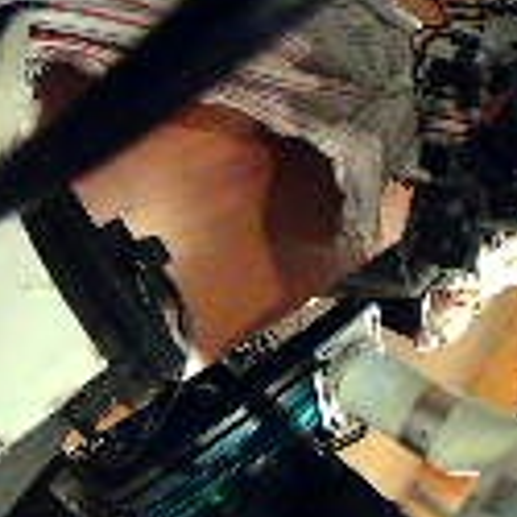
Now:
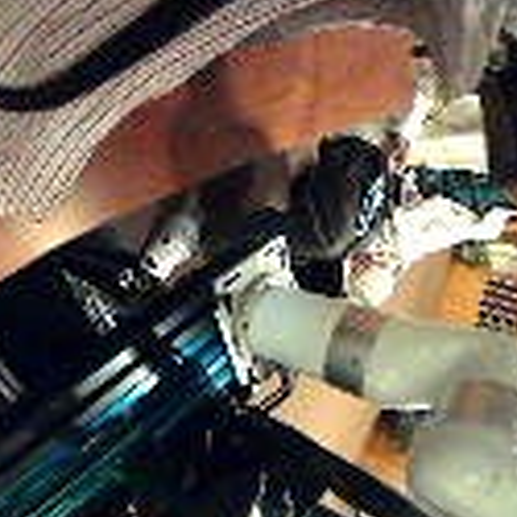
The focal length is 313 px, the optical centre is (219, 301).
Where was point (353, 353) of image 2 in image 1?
[424, 426]
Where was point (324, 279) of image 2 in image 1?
[405, 316]
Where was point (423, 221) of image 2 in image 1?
[506, 258]
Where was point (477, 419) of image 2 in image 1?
[504, 502]
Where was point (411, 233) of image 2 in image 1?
[493, 269]
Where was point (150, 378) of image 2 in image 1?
[255, 426]
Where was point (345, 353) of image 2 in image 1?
[418, 424]
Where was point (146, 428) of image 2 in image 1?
[245, 462]
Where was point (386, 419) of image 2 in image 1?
hidden
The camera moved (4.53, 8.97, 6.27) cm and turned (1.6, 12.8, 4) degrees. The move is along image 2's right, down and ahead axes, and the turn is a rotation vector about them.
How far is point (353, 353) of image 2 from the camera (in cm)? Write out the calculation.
Same point in image 1: (424, 426)
Lens distortion: too large to triangulate
Depth by eye ≈ 28.0 cm
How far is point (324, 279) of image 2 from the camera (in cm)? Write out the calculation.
Same point in image 1: (405, 316)
Lens distortion: too large to triangulate
Depth by eye ≈ 90.7 cm
